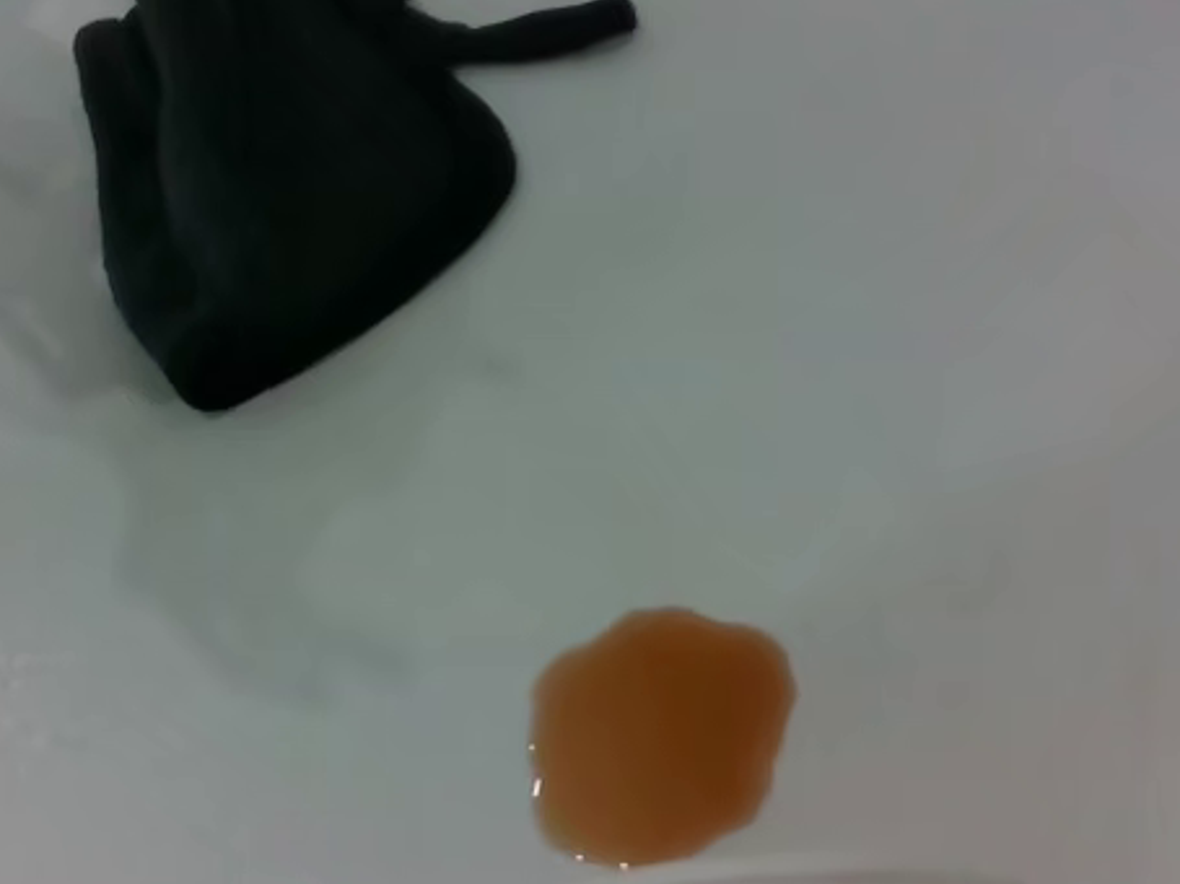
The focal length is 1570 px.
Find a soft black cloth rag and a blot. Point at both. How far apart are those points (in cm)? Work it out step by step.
Soft black cloth rag: pixel (299, 162), depth ≈ 35.6 cm
Blot: pixel (662, 714), depth ≈ 28.7 cm
Gap in the image plane ≈ 13.7 cm
Depth gap = 35.6 - 28.7 = 6.9 cm
Straight-line distance = √(gap in the image plane² + depth gap²) = √(13.7² + 6.9²) = 15.3 cm
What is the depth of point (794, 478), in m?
0.309
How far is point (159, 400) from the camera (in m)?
0.347
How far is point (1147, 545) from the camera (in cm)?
28.9
